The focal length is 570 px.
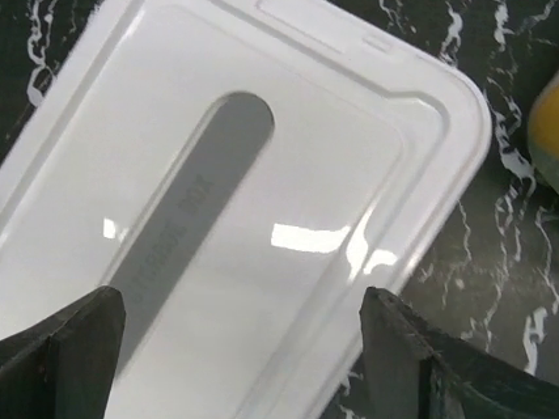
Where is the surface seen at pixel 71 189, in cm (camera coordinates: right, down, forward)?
(-10.9, -1.1, 29.5)

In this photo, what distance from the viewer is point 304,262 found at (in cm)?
27.1

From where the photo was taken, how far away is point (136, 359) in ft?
0.911

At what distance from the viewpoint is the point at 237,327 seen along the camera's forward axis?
0.272 m

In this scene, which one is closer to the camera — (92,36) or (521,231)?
(92,36)

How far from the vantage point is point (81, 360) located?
4.52 inches

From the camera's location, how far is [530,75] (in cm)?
42.4

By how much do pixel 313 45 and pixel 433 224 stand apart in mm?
106

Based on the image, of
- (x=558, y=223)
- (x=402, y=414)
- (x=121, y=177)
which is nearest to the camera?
(x=402, y=414)

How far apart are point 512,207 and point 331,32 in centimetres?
20.9

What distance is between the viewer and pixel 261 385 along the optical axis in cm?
26.7

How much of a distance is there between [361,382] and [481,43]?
0.268 m

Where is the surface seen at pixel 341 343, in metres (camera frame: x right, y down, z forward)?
(0.029, 0.063, 0.264)

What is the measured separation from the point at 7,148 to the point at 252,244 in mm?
308

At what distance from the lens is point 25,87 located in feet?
1.594

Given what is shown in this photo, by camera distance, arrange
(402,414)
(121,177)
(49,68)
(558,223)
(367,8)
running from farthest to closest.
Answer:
(49,68), (367,8), (558,223), (121,177), (402,414)

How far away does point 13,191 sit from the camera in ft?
0.985

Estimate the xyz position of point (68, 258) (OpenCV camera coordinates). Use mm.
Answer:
(-109, 25, 290)

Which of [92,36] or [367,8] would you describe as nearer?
[92,36]

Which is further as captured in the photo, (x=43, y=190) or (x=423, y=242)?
(x=43, y=190)

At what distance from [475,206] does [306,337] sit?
0.209 meters

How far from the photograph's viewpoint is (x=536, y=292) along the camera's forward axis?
0.402 meters

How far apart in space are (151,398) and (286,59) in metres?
0.181
